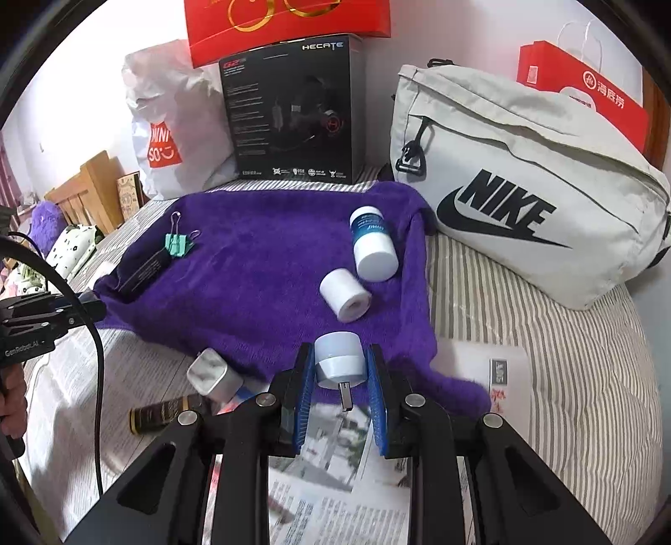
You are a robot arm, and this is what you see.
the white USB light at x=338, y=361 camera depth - 10.7 centimeters
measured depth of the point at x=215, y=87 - 31.4 centimeters
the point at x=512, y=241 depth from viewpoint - 20.9 centimeters
